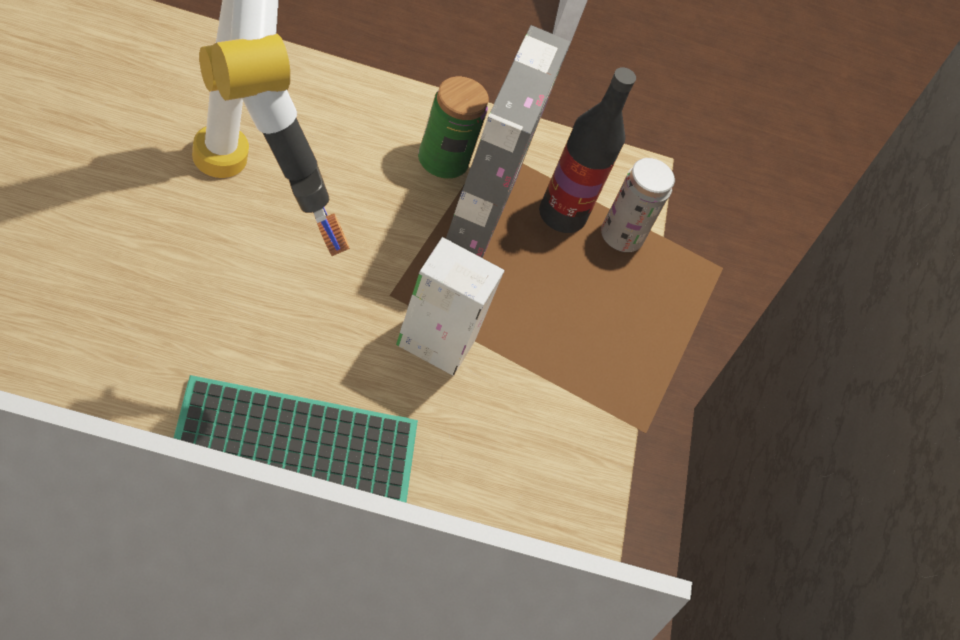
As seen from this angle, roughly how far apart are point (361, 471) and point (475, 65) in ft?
5.379

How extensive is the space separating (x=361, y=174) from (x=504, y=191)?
0.283 metres

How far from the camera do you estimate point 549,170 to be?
2072 mm

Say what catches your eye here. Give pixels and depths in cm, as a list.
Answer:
- jar (453, 127): 191.4 cm
- keyboard (301, 435): 170.0 cm

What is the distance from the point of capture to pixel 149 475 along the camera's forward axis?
55.74 inches

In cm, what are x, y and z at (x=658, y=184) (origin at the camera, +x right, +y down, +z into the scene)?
(25.5, -19.3, 190.3)

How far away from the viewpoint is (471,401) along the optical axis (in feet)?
5.926

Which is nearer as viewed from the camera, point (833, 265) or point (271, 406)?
point (271, 406)

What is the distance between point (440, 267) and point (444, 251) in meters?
0.027

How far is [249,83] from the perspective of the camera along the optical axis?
53.76 inches

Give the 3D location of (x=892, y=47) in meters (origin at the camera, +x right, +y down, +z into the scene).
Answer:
(1.086, -0.717, 3.512)

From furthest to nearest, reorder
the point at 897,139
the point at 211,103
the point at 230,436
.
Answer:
the point at 897,139, the point at 211,103, the point at 230,436

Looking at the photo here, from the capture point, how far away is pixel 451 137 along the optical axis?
193.2cm

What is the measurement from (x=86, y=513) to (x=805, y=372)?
1.141 metres

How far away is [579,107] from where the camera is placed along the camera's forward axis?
3.124m

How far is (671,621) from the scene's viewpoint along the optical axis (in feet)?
8.022

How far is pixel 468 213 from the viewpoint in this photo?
185.3 cm

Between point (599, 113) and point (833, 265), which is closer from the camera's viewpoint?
point (599, 113)
